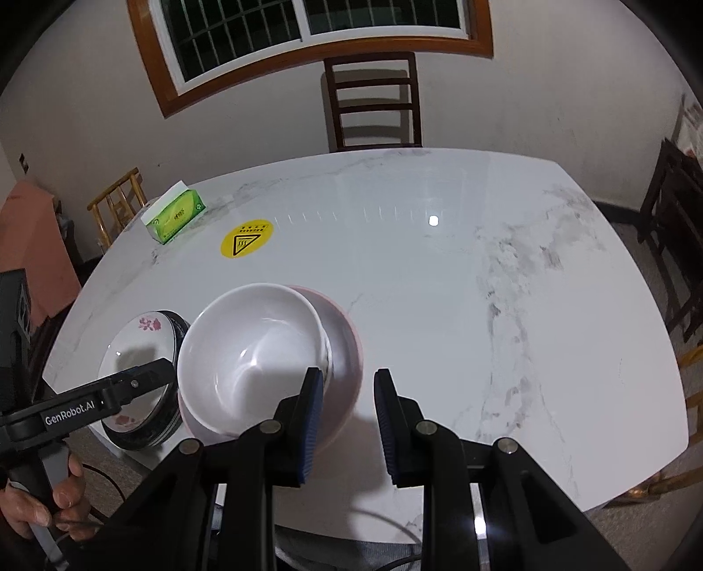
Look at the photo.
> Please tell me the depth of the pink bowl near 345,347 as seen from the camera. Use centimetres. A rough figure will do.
About 18 centimetres
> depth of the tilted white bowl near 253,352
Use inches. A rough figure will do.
About 9 inches
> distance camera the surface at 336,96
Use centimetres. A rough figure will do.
About 82 centimetres
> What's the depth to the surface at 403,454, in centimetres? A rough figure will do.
About 7 centimetres
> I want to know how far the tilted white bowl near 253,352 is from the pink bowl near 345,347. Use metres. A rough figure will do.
About 0.09 metres
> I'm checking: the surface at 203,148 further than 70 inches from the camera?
No
